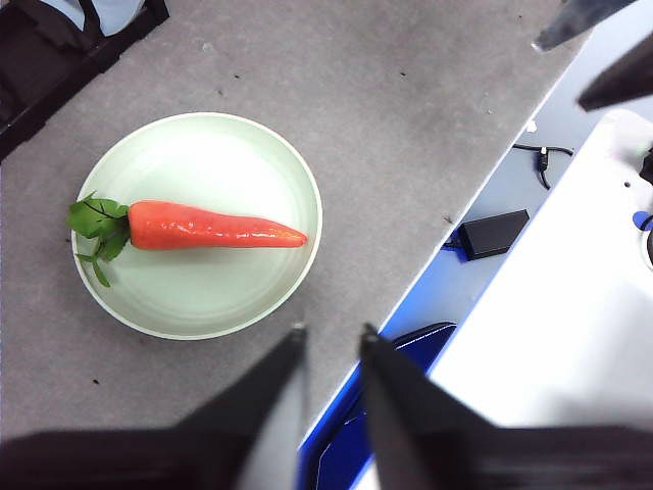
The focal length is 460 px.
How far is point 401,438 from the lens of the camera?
3.15 inches

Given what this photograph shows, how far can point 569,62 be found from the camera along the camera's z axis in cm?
48.4

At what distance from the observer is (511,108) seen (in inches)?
18.09

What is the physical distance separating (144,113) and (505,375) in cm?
39.0

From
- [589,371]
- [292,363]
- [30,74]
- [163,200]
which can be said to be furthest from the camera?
[30,74]

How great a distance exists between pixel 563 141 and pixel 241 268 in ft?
4.016

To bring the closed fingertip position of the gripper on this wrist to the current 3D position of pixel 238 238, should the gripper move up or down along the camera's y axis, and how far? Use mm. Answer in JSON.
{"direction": "up", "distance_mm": 35}

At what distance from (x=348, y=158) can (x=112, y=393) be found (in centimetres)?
27.7

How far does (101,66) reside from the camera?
441 millimetres

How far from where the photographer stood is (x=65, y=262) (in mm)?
384

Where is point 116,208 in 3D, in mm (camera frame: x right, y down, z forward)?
(-171, -29, 367)

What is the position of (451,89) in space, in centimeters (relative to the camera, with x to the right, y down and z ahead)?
(11.7, -15.6, 46.5)

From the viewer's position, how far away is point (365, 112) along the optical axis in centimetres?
45.0

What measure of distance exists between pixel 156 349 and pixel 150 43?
0.987 ft

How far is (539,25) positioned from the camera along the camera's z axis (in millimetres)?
498

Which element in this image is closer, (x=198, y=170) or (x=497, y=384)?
(x=497, y=384)

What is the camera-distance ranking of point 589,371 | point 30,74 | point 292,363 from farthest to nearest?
point 30,74
point 589,371
point 292,363

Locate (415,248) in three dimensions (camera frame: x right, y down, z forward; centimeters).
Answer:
(7.2, 0.3, 40.6)

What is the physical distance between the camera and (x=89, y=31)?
0.423m

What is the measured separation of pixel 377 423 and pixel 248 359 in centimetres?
28.5

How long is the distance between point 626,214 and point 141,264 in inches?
16.63

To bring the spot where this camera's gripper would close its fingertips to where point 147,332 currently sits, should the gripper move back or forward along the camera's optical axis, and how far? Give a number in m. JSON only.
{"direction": "forward", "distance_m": 0.227}

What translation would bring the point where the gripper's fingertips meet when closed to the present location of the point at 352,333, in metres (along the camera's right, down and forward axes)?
(0.014, 0.042, 0.256)

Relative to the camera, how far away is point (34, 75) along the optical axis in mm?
432

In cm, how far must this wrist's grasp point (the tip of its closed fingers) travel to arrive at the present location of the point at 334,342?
25.7

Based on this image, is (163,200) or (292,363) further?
(163,200)
